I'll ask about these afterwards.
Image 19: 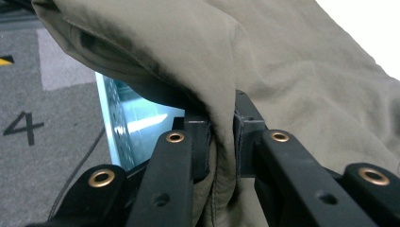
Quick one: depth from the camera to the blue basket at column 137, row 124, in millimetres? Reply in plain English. Its depth is about 243 mm.
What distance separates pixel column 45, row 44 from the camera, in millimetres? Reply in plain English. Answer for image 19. Roughly 1000 mm.
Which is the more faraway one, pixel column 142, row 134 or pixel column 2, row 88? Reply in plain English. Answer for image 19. Pixel column 2, row 88, by depth.
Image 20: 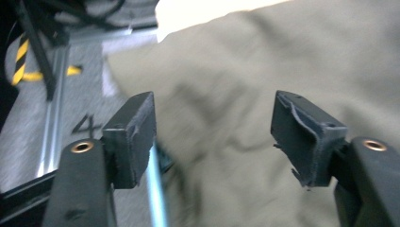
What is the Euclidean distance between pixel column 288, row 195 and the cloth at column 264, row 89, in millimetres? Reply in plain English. Straight line: 134 mm.
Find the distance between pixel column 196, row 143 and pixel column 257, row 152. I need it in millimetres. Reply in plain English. It comes to 74 mm.
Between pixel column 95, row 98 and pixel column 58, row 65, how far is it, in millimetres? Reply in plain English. ~309 mm
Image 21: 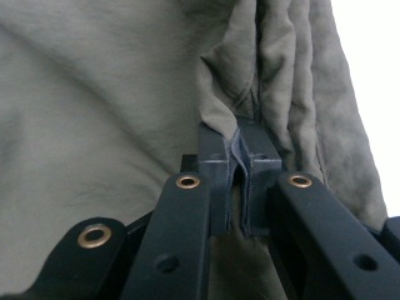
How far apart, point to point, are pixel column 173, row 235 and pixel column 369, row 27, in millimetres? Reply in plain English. Around 231 mm, point to point.
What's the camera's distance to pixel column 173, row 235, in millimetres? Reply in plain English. 58 mm, roughly.
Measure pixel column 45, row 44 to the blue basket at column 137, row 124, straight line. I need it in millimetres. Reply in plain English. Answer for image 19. The distance is about 1080 mm.
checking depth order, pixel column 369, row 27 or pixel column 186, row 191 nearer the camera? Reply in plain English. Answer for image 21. Should be pixel column 186, row 191.
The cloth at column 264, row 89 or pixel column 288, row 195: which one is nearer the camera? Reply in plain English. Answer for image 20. Should be pixel column 288, row 195.
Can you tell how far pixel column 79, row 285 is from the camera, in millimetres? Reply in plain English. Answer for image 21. That's 50 mm.
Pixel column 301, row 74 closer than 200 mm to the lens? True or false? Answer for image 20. False.
